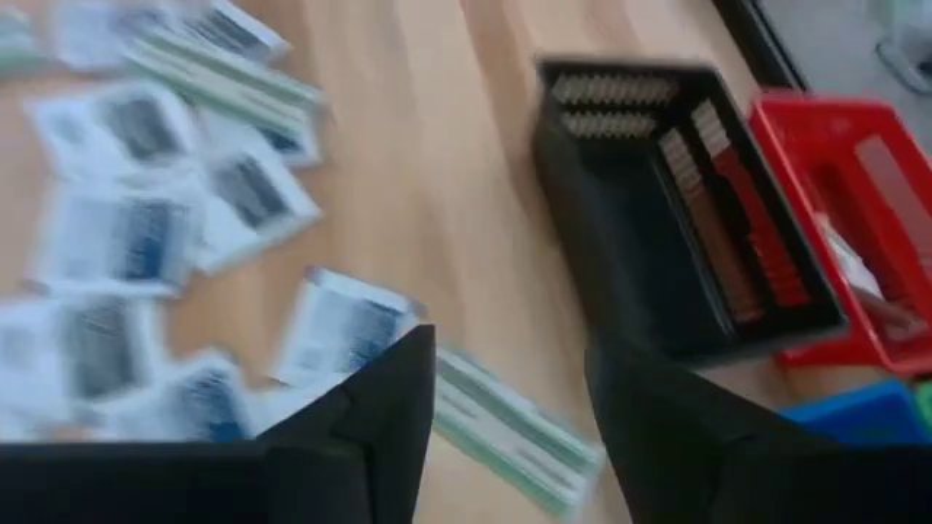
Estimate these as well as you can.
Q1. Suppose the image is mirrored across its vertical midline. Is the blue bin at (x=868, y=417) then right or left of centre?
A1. left

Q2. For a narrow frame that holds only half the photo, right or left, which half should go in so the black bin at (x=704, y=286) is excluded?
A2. left

